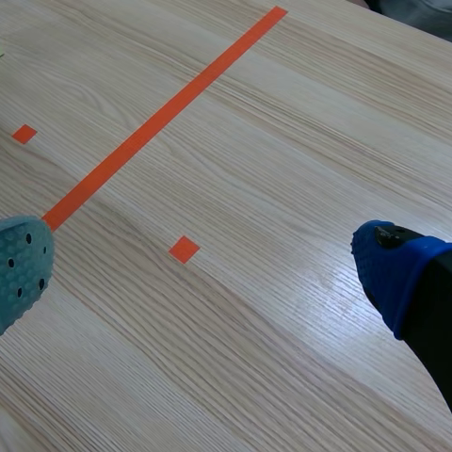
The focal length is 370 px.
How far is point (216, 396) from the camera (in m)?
0.278
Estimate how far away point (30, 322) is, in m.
0.304
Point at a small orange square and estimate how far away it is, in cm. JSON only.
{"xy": [185, 249], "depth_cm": 33.2}
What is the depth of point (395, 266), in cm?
9.2
